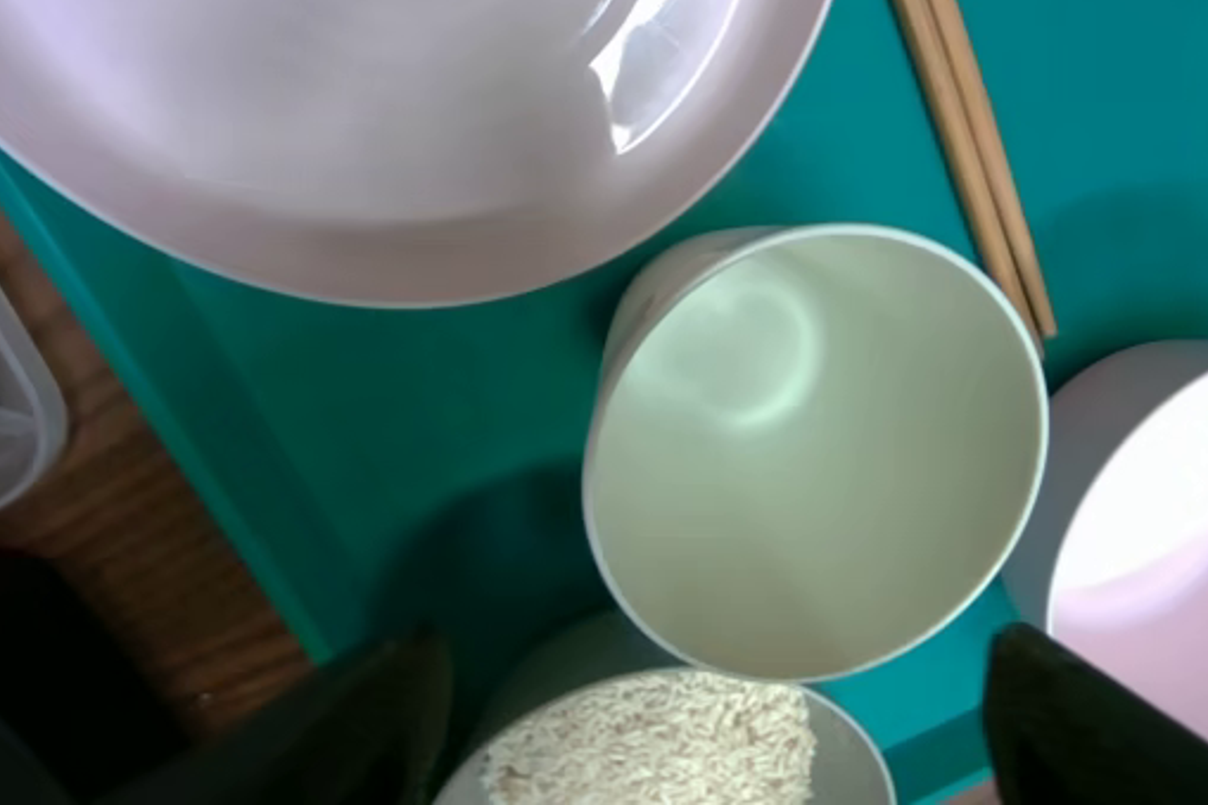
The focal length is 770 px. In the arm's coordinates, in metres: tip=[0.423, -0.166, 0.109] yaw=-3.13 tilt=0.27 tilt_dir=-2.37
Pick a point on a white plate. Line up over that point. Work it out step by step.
White plate: at (388, 127)
Spot straight below the gripper: (636, 406)
Error right in the image ~ -0.053 m
Error up in the image ~ 0.066 m
Image right, in the arm's axes = (cos(yaw), sin(yaw)) = (cos(-3.13), sin(-3.13)) = (-1.000, -0.012)
Image up, in the arm's axes = (-sin(yaw), cos(yaw)) = (0.012, -1.000)
Move = error right * image right + error up * image up = -0.053 * (-1.000, -0.012) + 0.066 * (0.012, -1.000) = (0.054, -0.065) m
Target = tip + move = (0.423, -0.166) + (0.054, -0.065) = (0.477, -0.231) m
Length of the move = sqrt(0.054**2 + (-0.065)**2) = 0.085 m
Already lined up (within 0.02 m)? 0.085 >= 0.02, so no
